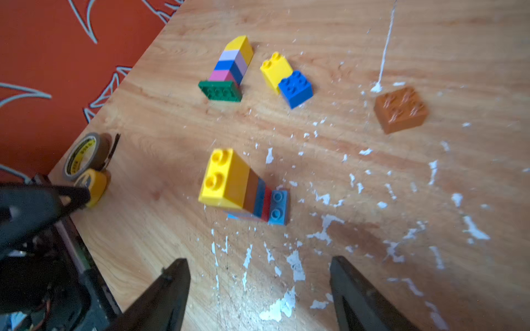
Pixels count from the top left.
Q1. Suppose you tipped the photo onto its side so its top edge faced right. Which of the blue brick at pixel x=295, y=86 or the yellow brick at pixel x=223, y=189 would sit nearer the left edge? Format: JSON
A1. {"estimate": "the yellow brick"}

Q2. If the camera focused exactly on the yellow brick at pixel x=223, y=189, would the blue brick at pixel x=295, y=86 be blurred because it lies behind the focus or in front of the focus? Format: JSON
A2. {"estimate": "behind the focus"}

